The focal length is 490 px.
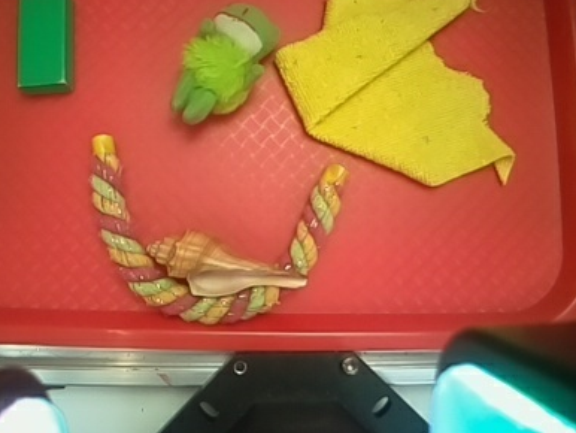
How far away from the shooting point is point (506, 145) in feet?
1.018

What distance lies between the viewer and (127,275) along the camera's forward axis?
27.5cm

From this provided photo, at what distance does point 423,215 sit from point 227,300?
128 mm

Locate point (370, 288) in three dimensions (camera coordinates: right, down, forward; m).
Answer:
(0.049, 0.043, 0.298)

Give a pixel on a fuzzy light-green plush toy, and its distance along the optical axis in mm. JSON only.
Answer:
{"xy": [224, 64], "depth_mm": 269}

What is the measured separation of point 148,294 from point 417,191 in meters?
0.170

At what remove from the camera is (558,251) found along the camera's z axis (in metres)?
0.311

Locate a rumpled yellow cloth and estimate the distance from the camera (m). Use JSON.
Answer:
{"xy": [406, 91], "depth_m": 0.304}

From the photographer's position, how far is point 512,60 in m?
0.317

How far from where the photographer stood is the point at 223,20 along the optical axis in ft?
0.888

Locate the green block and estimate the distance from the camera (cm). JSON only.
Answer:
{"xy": [44, 38], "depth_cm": 27.7}

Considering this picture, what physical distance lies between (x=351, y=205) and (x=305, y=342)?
0.085 m

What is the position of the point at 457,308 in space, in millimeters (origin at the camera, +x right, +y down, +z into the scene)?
(102, 55, 302)

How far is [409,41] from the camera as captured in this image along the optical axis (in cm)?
30.4

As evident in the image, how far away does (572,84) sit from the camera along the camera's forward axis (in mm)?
311

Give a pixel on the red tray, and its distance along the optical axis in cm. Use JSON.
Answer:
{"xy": [251, 321], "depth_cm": 28.1}

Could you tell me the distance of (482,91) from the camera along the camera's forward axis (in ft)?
1.022

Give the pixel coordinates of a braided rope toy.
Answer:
(209,311)

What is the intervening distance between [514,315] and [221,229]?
184mm
